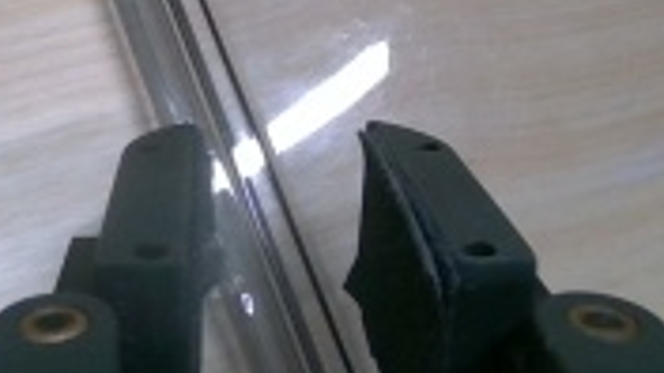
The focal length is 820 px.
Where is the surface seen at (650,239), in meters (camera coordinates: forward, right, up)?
(0.126, 0.045, -0.007)

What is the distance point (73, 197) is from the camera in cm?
10.6

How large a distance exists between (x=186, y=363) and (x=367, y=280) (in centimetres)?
2.5

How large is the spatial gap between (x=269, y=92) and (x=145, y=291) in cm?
5.2

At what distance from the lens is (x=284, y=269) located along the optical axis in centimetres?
9.8

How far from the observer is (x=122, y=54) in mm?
116

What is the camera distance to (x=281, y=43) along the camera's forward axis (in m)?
0.126

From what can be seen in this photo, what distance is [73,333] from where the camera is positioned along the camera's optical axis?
2.60 inches

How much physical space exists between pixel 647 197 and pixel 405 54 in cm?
4.2

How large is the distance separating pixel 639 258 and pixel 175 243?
75mm

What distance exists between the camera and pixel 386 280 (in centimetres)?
8.6

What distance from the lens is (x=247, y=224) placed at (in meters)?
0.098

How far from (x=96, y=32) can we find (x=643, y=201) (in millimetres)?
84

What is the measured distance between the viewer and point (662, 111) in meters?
0.142

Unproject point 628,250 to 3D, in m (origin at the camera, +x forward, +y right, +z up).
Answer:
(0.123, 0.041, -0.009)

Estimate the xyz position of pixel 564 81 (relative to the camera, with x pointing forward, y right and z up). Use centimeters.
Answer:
(13.5, 3.6, 1.7)

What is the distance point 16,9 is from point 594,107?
0.089 metres

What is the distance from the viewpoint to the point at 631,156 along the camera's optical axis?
13.3 centimetres
